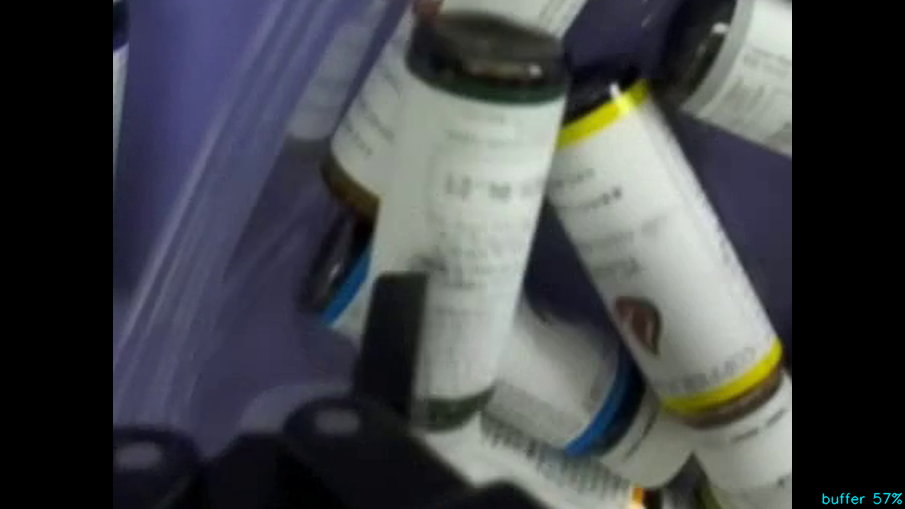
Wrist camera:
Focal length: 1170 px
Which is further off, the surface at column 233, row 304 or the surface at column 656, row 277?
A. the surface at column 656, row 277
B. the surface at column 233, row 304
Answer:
B. the surface at column 233, row 304
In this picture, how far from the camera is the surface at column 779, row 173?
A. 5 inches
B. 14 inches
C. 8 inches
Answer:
C. 8 inches
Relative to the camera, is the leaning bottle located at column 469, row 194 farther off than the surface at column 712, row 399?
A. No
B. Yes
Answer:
A. No
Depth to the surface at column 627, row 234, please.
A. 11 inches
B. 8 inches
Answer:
B. 8 inches
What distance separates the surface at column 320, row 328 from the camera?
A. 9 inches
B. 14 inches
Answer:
A. 9 inches
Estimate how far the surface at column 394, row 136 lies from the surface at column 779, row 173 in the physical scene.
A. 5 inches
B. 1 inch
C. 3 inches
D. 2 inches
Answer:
C. 3 inches
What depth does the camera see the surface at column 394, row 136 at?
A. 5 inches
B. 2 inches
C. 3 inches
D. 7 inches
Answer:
D. 7 inches
